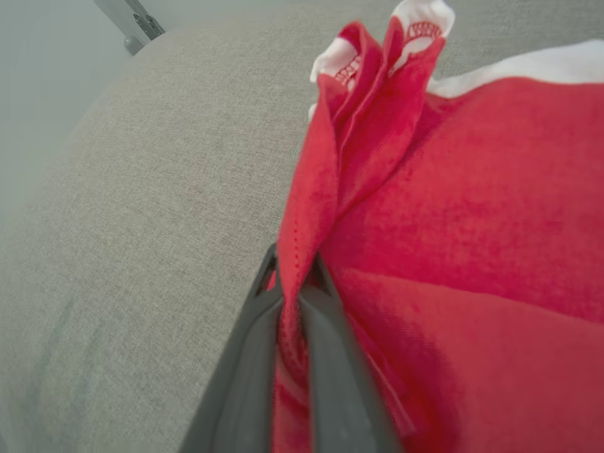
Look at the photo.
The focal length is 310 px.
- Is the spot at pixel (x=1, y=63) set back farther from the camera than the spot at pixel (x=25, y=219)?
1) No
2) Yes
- 2)
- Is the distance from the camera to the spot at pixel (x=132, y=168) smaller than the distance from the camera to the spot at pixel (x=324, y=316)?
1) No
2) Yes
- 1)
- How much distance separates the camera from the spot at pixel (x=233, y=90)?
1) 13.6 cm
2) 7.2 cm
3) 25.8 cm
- 3)
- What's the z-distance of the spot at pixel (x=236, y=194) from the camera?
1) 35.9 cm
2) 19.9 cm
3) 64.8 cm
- 2)
